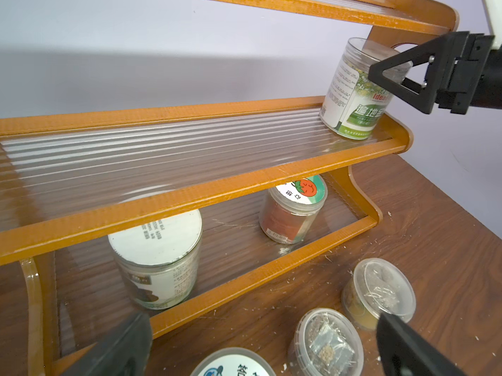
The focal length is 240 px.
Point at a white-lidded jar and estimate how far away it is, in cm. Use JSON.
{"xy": [346, 106], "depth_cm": 31.7}
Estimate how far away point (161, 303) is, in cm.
26.2
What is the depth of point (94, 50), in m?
0.41
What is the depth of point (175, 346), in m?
0.26
